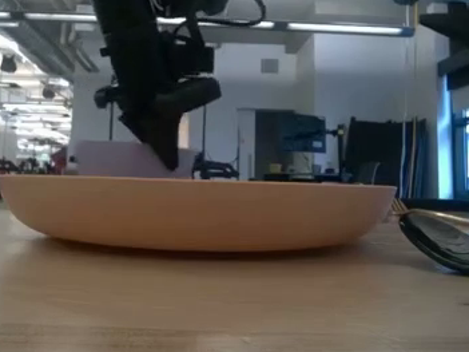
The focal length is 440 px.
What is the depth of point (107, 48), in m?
0.437
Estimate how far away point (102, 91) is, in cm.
50.1
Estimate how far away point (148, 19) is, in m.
0.425
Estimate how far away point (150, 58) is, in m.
0.428
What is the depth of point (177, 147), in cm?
47.7
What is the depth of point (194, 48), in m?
0.461
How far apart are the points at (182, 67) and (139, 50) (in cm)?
5.0
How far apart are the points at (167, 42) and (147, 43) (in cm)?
2.6
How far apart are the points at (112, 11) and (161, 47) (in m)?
0.058
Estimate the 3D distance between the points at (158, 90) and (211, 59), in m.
0.104
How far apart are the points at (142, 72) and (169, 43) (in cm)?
4.3
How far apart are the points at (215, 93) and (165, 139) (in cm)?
9.4
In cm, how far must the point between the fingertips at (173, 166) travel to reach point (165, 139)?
4.0
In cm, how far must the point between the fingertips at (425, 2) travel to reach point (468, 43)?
5.7
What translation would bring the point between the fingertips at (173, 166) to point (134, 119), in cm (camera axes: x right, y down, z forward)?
-4.0, -5.1, -2.4
